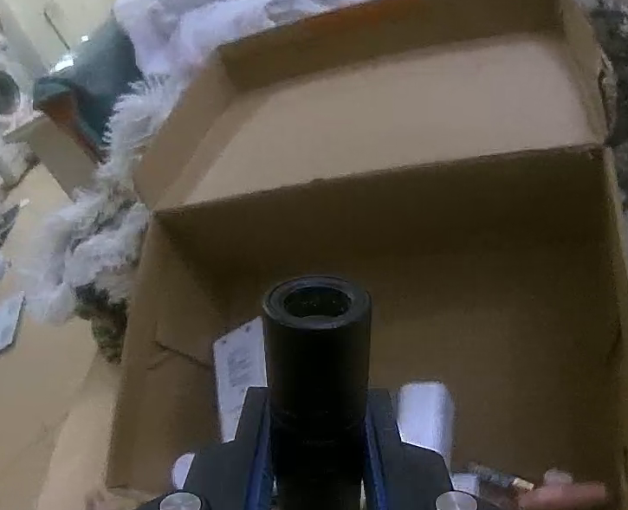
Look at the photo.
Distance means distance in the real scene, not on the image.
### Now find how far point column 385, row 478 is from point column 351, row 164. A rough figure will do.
approximately 22 centimetres

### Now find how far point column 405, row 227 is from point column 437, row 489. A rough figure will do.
approximately 25 centimetres

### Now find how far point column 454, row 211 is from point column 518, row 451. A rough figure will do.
approximately 15 centimetres

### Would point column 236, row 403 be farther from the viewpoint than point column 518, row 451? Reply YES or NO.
YES

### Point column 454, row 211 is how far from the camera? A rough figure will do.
approximately 30 centimetres

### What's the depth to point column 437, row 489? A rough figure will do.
approximately 8 centimetres

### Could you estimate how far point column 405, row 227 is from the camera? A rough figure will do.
approximately 32 centimetres

